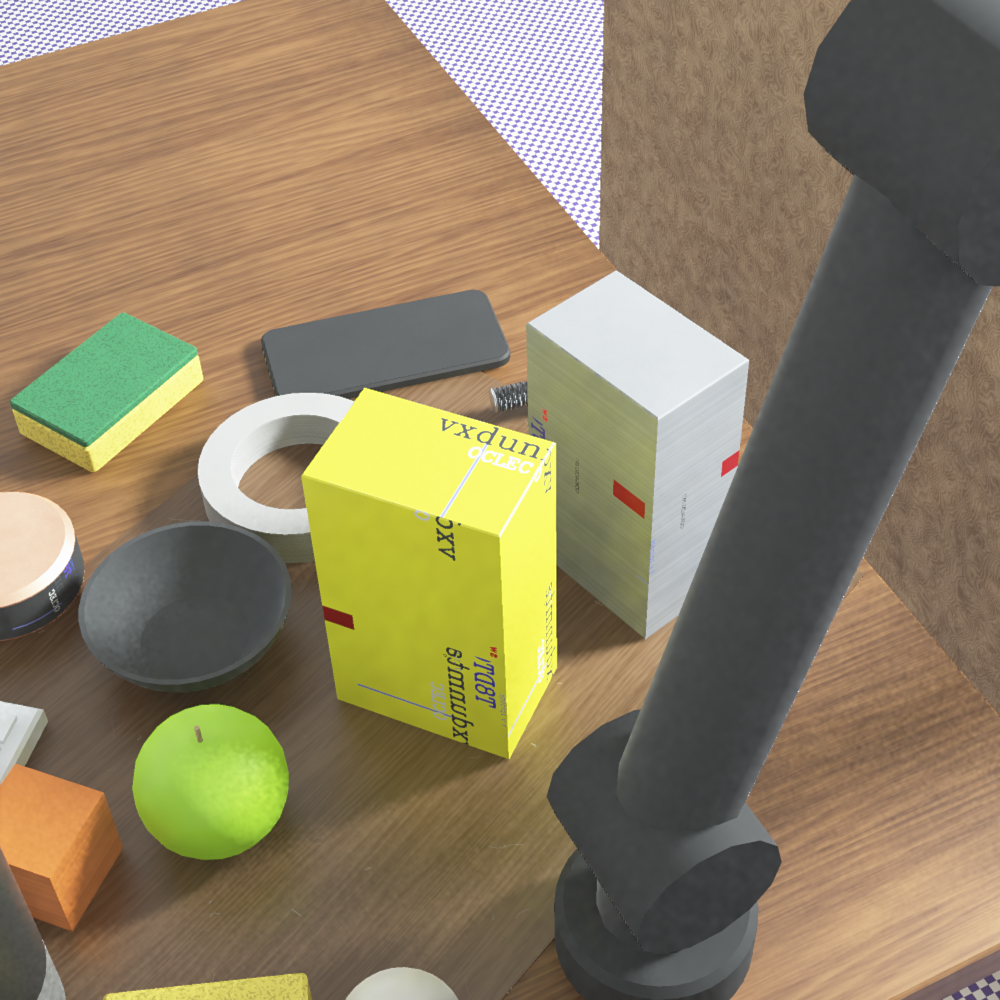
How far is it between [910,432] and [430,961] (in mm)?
362

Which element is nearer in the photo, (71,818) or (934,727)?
(71,818)

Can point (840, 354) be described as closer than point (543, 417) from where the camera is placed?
Yes

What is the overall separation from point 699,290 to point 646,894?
96.5 cm

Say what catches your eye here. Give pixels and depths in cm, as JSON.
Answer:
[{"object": "phone", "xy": [387, 347], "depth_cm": 105.0}, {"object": "box", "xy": [634, 442], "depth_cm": 80.4}]

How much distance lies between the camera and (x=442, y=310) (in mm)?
1073

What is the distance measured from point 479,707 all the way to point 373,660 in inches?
2.28

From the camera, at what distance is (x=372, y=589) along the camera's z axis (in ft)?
2.599

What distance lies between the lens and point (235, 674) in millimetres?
854

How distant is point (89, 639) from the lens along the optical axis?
862 millimetres

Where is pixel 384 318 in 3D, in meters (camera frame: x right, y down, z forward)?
(-0.073, -0.115, 1.069)

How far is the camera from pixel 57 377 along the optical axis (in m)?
1.012

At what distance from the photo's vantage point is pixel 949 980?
2.525 ft

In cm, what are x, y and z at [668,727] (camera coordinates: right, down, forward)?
(6.5, 8.7, 64.6)

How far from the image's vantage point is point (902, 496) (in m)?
1.347

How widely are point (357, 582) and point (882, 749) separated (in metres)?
0.278

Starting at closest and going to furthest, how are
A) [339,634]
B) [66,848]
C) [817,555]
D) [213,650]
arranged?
[817,555] → [66,848] → [339,634] → [213,650]

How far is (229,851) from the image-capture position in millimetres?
785
